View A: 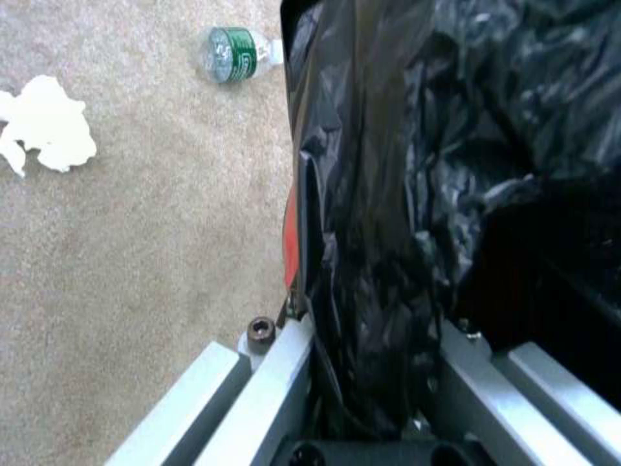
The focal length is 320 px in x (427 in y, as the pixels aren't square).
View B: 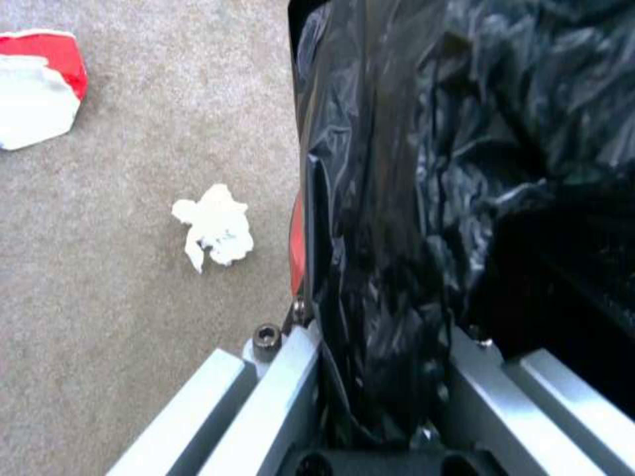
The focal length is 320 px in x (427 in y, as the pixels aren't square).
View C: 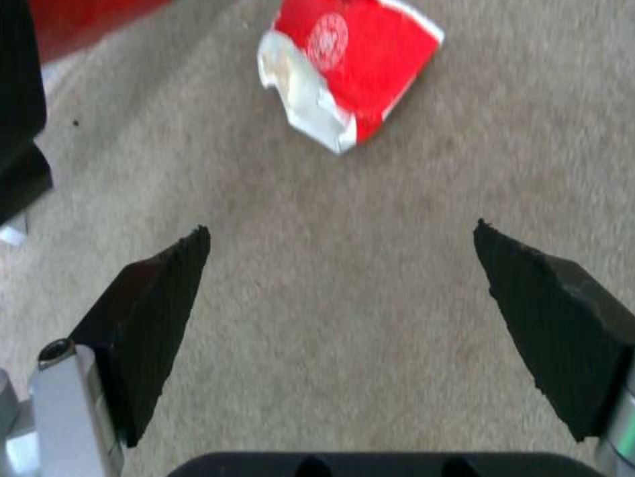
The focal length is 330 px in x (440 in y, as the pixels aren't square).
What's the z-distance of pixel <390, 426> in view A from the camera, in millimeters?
105mm
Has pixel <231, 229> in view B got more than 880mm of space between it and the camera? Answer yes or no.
no
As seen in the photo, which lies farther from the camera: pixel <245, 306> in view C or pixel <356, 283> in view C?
pixel <245, 306> in view C
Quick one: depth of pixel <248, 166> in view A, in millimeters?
506mm
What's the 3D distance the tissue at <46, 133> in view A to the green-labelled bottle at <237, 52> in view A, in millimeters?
262mm
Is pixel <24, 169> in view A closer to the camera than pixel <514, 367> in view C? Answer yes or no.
no
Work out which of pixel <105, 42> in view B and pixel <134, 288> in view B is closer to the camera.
pixel <134, 288> in view B
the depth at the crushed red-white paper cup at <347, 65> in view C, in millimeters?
253mm
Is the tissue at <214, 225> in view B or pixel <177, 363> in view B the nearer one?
pixel <177, 363> in view B
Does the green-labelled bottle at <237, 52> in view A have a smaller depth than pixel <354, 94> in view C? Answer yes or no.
no
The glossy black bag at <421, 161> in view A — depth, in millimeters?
89mm
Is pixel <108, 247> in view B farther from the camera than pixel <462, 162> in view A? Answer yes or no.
yes
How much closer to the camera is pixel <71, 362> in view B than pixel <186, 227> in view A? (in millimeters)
115mm
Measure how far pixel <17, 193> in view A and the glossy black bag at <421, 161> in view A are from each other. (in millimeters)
384mm
